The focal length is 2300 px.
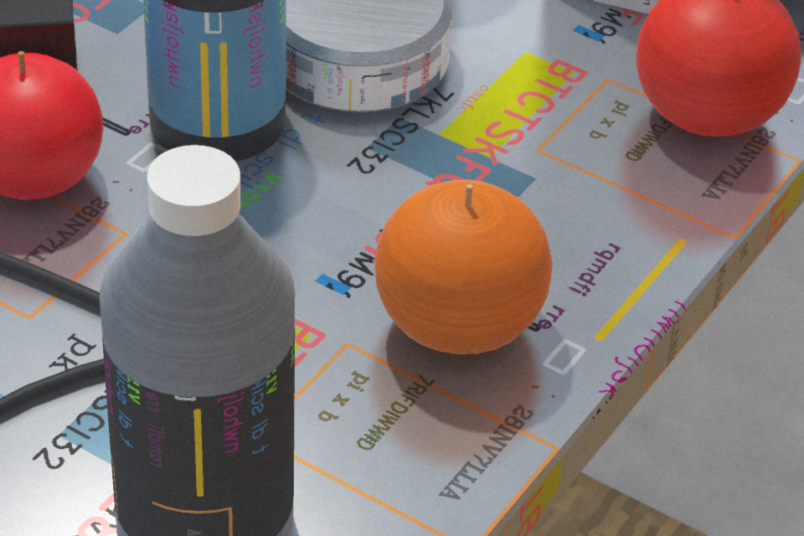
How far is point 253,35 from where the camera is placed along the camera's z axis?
97.2cm

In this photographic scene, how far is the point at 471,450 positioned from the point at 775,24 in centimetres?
24.7

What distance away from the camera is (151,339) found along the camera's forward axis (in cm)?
75.8

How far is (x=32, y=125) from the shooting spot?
95.1cm

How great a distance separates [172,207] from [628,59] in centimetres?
39.4

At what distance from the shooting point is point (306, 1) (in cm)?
104.4

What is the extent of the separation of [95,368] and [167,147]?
0.142 m

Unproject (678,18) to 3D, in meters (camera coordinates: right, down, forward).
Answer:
(0.121, -0.109, 1.003)

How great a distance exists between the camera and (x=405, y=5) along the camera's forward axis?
104.5 centimetres

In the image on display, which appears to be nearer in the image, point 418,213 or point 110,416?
point 110,416

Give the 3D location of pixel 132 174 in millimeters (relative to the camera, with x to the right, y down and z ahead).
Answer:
(-118, -41, 1006)

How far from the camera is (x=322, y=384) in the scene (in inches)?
36.10

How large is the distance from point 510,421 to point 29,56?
0.258 m

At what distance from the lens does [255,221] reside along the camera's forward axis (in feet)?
3.237

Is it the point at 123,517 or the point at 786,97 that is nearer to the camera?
the point at 123,517

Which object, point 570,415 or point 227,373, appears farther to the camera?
point 570,415

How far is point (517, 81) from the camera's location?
1.064 metres
